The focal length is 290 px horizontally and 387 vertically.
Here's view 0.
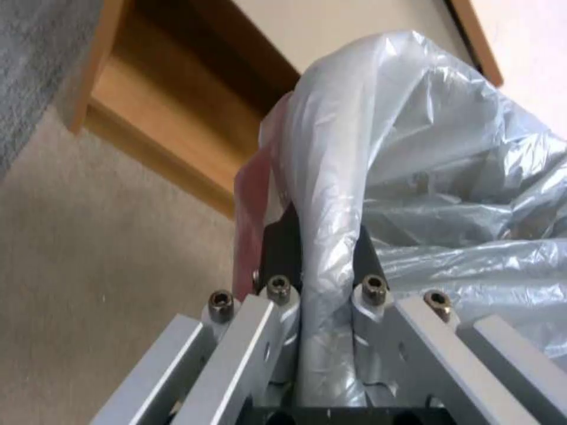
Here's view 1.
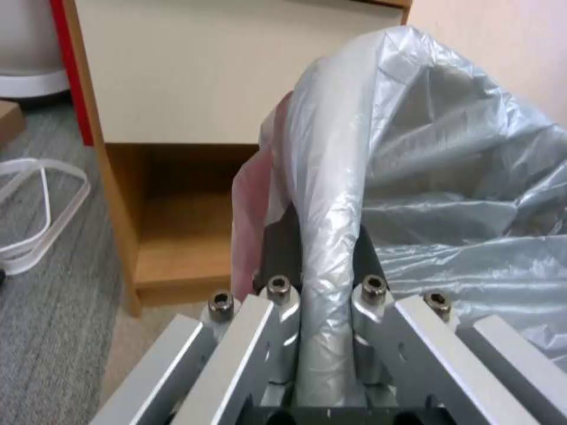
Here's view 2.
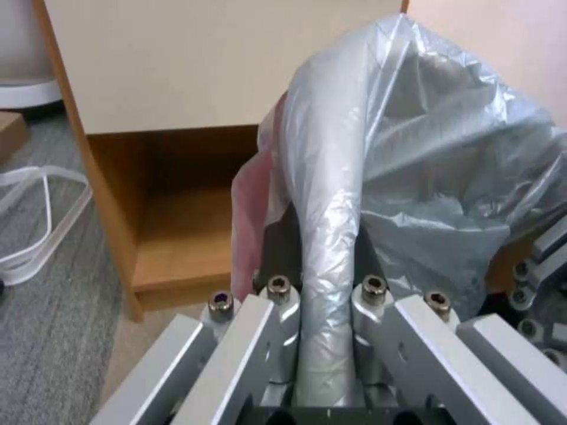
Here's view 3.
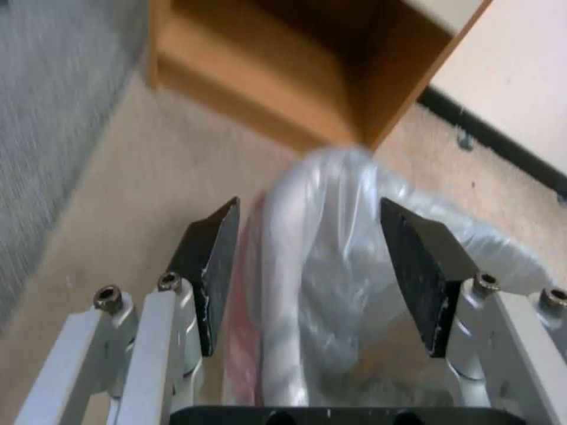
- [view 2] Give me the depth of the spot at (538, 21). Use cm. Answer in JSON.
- {"answer_cm": 74.3}
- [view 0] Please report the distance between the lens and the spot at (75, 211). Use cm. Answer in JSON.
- {"answer_cm": 39.0}
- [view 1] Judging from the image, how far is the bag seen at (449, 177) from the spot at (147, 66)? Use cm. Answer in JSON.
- {"answer_cm": 32.0}
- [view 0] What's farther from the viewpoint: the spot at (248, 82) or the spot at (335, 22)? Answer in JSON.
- {"answer": "spot at (248, 82)"}
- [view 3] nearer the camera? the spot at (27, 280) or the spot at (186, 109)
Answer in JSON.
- {"answer": "spot at (27, 280)"}
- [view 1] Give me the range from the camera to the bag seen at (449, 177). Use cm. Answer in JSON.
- {"answer_cm": 14.8}
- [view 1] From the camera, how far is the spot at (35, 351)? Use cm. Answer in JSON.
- {"answer_cm": 47.4}
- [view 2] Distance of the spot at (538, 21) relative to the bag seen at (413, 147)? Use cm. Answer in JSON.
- {"answer_cm": 90.4}
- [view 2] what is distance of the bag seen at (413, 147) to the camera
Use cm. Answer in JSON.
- {"answer_cm": 15.4}
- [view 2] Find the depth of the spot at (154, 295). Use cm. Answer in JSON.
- {"answer_cm": 50.2}
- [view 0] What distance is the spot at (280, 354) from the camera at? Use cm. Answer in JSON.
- {"answer_cm": 9.2}
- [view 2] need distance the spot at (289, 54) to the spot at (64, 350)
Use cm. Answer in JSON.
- {"answer_cm": 49.6}
